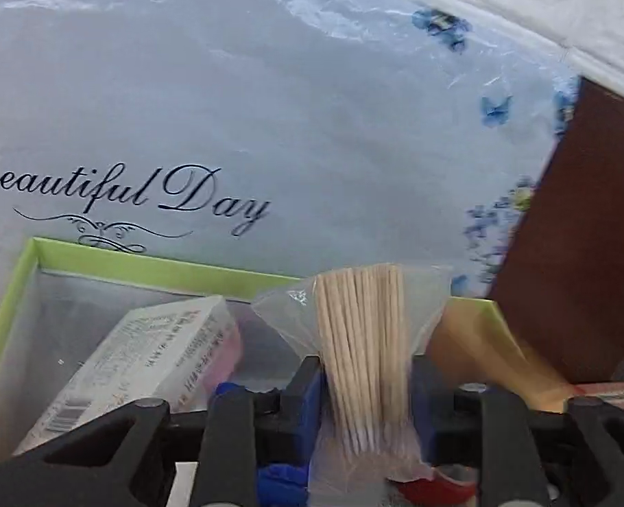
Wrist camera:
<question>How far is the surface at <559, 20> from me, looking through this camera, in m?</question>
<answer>Around 0.249 m</answer>
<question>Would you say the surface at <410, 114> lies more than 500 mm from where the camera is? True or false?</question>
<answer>False</answer>
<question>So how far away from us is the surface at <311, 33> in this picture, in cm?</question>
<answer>Around 21.6 cm</answer>
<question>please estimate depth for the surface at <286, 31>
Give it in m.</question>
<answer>Around 0.214 m</answer>
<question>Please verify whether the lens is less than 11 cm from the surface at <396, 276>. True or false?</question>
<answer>False</answer>
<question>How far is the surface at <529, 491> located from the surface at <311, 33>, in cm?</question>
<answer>Around 20.6 cm</answer>
